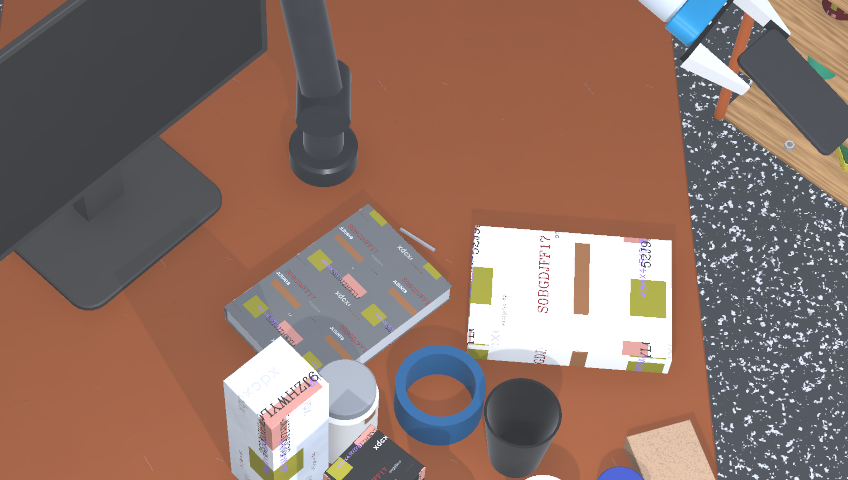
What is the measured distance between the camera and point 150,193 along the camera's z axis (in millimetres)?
2215

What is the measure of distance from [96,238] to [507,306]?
0.47 m

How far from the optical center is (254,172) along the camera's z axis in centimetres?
224.9

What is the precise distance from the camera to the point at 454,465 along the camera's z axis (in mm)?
2063

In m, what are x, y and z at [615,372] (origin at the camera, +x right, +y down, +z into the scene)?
(0.213, 0.147, 2.131)

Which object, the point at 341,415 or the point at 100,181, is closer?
the point at 341,415

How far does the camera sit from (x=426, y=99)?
2.31 m

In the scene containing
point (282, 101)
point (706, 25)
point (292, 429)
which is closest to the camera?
point (292, 429)

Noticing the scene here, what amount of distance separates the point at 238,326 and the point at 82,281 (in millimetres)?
185

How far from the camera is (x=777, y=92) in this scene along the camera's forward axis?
2.10 m

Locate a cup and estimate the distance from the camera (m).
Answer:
[520,424], 2.072 m

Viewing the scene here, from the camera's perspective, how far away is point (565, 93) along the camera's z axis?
2.33 m

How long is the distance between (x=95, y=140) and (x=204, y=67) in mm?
161

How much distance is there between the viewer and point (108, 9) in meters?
1.93

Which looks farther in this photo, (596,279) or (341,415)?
(596,279)

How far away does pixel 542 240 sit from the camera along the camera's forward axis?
2.18 metres

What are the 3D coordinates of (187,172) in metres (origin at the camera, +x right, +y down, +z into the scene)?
(-0.275, -0.079, 2.233)

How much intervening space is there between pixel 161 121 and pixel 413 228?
1.028 ft
